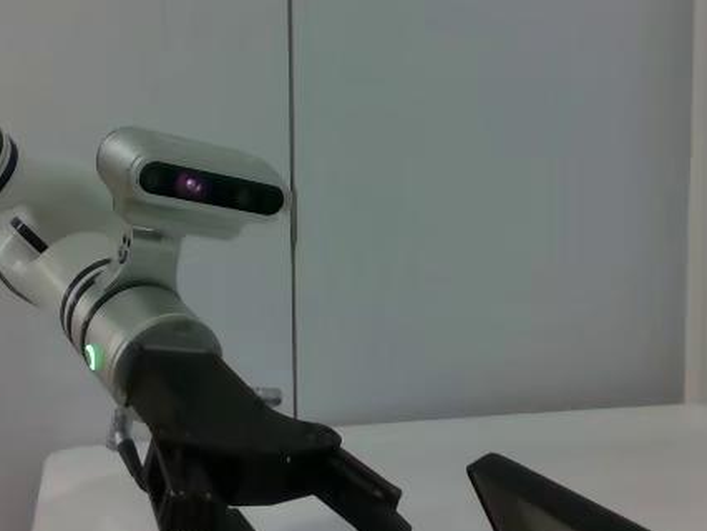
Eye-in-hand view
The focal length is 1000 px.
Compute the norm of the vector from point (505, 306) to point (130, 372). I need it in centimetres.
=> 46
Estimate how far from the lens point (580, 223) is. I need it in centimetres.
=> 86
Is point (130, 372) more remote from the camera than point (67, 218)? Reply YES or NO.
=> NO
